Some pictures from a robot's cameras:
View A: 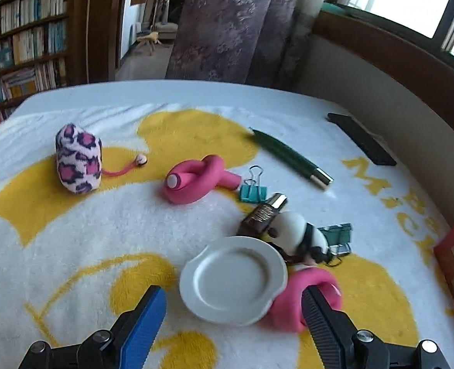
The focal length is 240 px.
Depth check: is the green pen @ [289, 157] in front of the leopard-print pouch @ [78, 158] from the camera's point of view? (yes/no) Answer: No.
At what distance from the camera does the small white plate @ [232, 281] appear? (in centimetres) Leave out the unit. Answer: 13.8
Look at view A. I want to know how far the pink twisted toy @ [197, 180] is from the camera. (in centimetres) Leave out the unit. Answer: 19.8
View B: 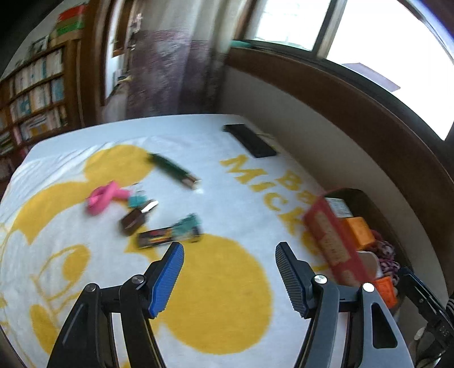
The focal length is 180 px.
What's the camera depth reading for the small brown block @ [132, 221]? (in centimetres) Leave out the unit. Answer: 19.8
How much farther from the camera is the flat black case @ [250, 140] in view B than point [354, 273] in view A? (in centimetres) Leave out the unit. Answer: 25.4
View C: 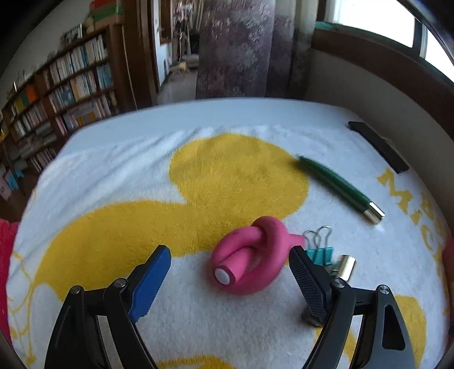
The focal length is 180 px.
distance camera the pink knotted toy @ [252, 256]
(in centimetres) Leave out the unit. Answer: 10.7
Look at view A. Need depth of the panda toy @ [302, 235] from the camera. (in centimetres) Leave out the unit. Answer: 16.2
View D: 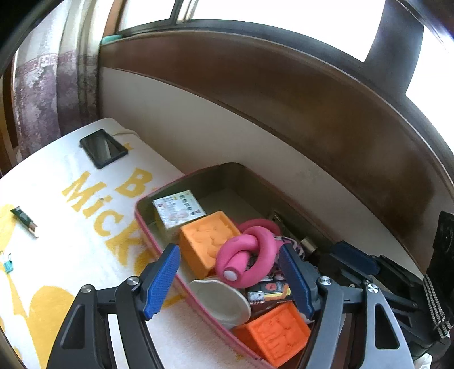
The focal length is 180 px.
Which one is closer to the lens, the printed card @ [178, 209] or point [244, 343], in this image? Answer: point [244, 343]
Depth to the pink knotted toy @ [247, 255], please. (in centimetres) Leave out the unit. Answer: 14.4
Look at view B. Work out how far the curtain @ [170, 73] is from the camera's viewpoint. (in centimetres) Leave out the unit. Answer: 52.8
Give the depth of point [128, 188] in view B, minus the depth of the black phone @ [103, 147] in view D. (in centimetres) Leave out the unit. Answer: -4.8
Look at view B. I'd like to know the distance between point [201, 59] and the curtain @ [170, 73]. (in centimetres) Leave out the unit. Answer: 18.4
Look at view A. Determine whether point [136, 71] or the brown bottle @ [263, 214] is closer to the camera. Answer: brown bottle @ [263, 214]
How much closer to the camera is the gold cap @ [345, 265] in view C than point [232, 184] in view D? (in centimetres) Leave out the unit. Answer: 18.9
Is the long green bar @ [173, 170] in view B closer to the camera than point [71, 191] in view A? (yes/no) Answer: No.
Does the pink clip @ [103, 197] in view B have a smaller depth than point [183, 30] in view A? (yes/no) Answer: Yes.
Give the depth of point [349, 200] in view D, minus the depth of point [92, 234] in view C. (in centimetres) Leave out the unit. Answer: 5.7
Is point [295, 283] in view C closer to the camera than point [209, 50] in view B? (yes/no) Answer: Yes.
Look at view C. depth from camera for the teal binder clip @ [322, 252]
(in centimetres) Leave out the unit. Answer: 11.9
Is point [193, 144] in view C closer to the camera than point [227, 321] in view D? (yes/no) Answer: No.
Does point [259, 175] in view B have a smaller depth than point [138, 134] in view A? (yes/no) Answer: No.
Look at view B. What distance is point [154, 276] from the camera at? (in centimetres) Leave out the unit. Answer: 7.7
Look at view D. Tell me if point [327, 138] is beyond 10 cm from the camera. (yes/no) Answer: Yes.
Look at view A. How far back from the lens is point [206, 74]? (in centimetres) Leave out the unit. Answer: 68.0
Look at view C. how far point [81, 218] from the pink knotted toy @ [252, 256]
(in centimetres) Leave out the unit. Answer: 17.7
